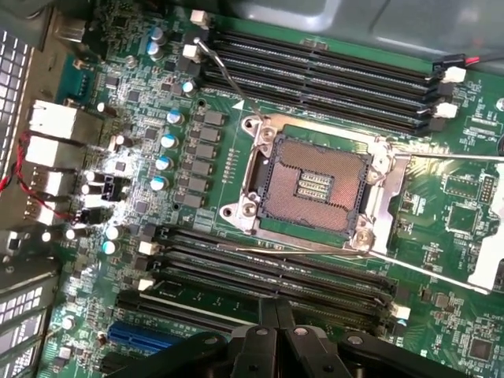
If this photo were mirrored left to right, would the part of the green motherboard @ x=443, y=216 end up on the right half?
No.
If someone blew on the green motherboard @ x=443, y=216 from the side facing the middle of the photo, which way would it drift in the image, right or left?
Right.
